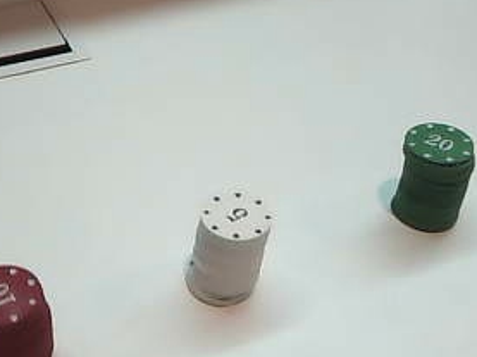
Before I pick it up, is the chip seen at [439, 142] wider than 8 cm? No
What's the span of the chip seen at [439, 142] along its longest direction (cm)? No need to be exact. 6 cm
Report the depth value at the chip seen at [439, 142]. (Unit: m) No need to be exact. 0.46 m
